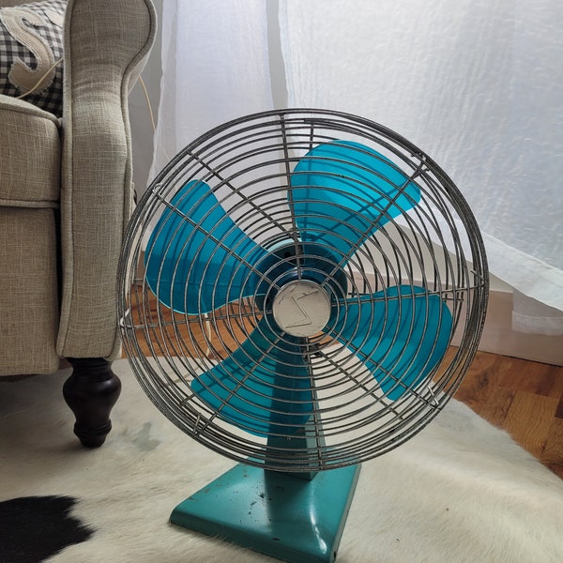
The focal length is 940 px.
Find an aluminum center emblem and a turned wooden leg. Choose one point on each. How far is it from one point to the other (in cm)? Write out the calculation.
Aluminum center emblem: at (301, 308), depth ≈ 88.9 cm
Turned wooden leg: at (91, 398), depth ≈ 116.7 cm
Gap in the image plane ≈ 28.2 cm
Depth gap = 116.7 - 88.9 = 27.8 cm
Total distance = √(gap in the image plane² + depth gap²) = √(28.2² + 27.8²) = 39.6 cm
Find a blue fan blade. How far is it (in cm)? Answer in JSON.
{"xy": [199, 254], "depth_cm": 91.6}
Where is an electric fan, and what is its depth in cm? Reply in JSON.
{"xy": [298, 312], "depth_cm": 89.0}
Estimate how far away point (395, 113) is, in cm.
140.3
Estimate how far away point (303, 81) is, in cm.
149.6
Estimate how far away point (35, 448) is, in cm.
120.8
